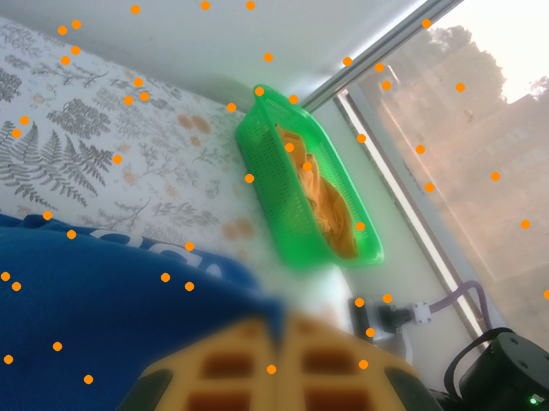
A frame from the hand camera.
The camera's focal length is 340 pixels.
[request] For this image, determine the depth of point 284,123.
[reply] 741 mm
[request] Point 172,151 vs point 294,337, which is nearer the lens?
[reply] point 294,337
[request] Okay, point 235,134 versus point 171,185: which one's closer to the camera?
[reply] point 171,185
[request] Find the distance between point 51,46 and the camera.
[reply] 410 mm
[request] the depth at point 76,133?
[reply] 374 mm
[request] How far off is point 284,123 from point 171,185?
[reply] 366 mm
